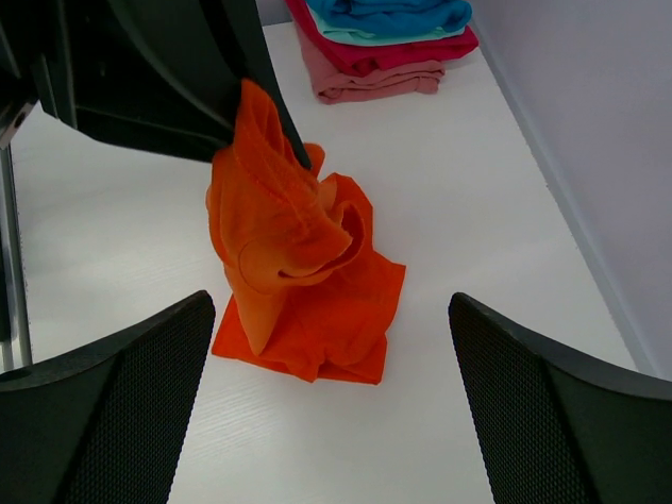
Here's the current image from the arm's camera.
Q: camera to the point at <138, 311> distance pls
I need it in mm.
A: Its depth is about 493 millimetres.
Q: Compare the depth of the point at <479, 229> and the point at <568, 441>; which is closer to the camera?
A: The point at <568, 441> is the nearer one.
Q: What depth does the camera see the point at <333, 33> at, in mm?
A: The depth is 518 millimetres.
